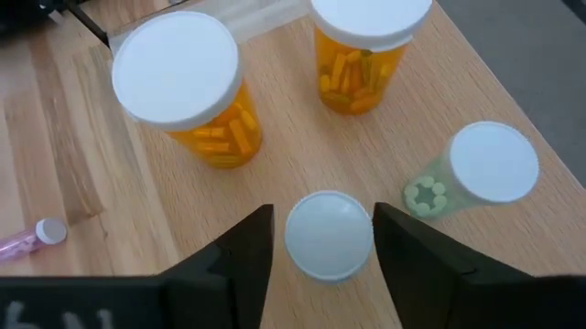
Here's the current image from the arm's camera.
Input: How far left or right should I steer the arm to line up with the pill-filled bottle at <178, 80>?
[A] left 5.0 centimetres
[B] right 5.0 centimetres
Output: [A] left 5.0 centimetres
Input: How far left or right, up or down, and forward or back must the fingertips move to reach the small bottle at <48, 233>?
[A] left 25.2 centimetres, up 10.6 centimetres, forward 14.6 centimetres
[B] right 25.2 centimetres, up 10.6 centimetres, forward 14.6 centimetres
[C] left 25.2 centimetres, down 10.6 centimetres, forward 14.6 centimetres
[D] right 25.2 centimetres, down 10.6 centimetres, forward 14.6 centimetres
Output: [C] left 25.2 centimetres, down 10.6 centimetres, forward 14.6 centimetres
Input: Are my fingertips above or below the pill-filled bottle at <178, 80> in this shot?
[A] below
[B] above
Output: [A] below
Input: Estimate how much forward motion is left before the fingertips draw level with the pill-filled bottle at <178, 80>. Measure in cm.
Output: 0.6 centimetres
